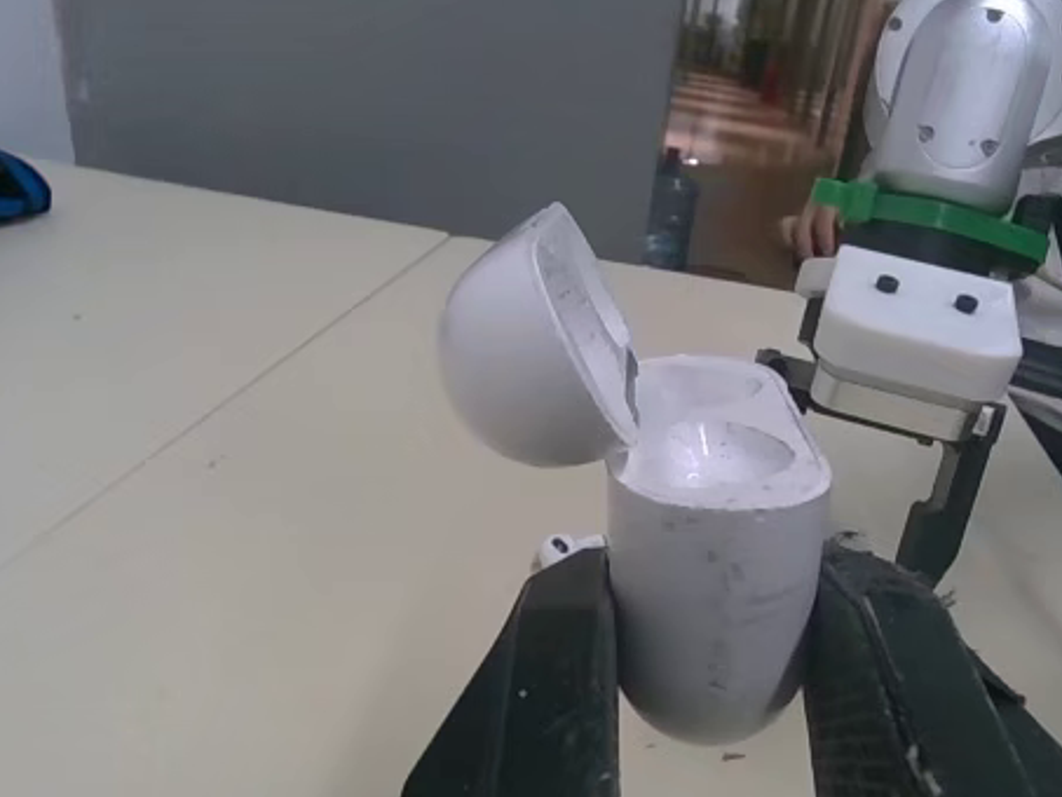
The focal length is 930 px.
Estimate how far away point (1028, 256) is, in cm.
26.1
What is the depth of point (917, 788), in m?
0.061
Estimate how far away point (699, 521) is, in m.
0.075
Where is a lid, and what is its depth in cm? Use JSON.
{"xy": [535, 345], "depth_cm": 7.8}
